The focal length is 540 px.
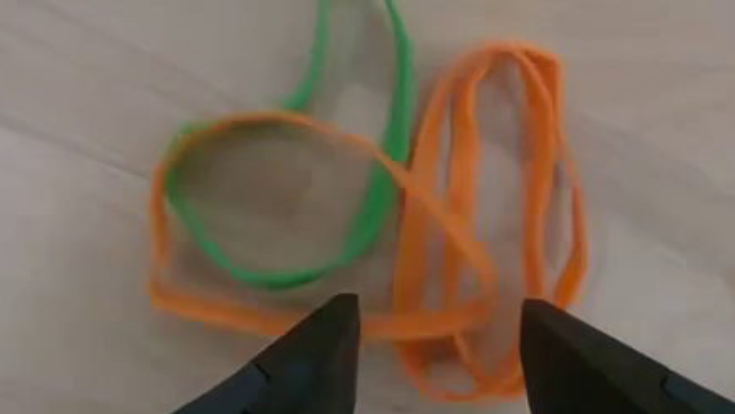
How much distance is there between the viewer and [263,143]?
4.35 inches

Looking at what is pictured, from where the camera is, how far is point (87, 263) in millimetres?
108

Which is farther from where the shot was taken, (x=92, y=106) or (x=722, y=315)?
(x=722, y=315)

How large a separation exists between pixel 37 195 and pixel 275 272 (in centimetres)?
4.7

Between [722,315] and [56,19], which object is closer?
[56,19]

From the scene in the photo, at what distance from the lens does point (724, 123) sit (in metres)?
0.123

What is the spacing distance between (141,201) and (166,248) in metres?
0.010

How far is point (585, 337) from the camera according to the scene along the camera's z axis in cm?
8.3

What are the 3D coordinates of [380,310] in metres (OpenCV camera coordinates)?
(0.003, 0.022, 0.115)

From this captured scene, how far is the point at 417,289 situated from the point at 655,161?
0.063m

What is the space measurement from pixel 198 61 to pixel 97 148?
2.6cm

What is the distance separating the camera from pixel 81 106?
10.6 centimetres

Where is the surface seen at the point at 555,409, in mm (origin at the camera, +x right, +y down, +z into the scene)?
(31, 33, 86)

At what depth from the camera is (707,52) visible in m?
0.122

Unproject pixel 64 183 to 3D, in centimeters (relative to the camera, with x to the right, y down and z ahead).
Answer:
(-5.8, -0.4, 10.7)

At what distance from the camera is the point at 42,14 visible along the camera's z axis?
0.343ft

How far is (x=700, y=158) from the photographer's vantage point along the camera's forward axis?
0.123m

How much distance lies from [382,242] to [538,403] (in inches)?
1.71

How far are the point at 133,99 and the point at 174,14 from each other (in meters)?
0.018

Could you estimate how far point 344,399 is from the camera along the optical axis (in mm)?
86
